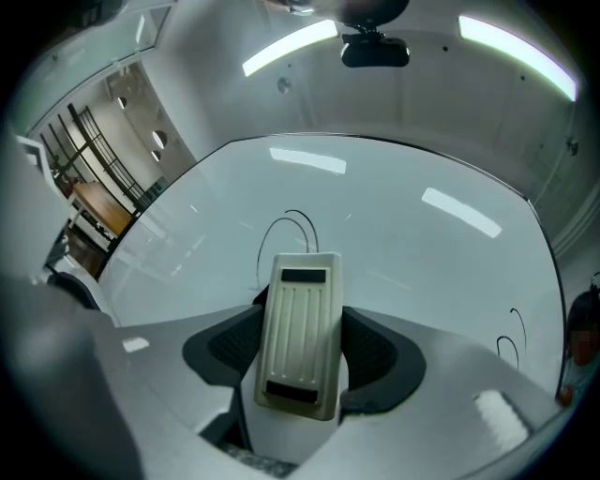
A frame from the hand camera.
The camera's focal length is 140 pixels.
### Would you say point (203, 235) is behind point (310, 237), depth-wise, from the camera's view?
yep

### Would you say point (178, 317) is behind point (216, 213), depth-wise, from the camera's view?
nope

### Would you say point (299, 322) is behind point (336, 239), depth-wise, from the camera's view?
nope

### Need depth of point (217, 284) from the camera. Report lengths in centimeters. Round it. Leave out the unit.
15

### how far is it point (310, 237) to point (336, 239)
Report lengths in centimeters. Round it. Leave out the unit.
3

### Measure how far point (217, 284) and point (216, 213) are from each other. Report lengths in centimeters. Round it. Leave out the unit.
14

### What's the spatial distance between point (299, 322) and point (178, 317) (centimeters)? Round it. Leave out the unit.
16

